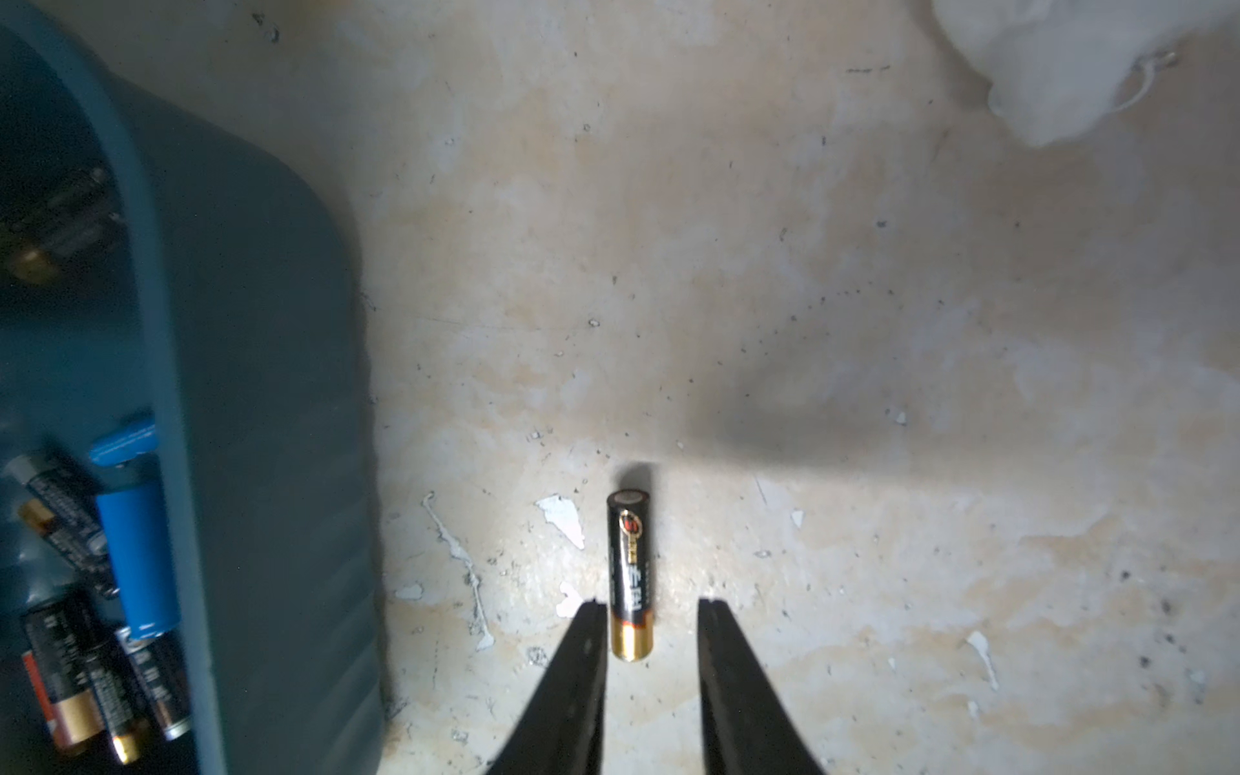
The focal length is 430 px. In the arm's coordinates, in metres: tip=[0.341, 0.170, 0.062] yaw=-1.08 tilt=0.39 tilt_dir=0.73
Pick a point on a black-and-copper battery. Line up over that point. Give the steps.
Black-and-copper battery: pixel (630, 502)
Going straight down, the gripper lands at: (660, 531)
Gap right in the image ≈ -0.009 m
Gap up in the image ≈ 0.013 m
Image right, in the arm's axes = (cos(yaw), sin(yaw)) = (cos(-1.08), sin(-1.08)) = (0.471, -0.882)
Image up, in the arm's axes = (-sin(yaw), cos(yaw)) = (0.882, 0.471)
Move = gap right × image right + gap up × image up = -0.009 × (0.471, -0.882) + 0.013 × (0.882, 0.471) = (0.007, 0.014) m
Goal = tip + move = (0.341, 0.170) + (0.007, 0.014) = (0.348, 0.184) m
Length of the move = √(0.007² + 0.014²) = 0.016 m
Lined up before moving (within 0.02 m)? 0.016 < 0.02, so yes
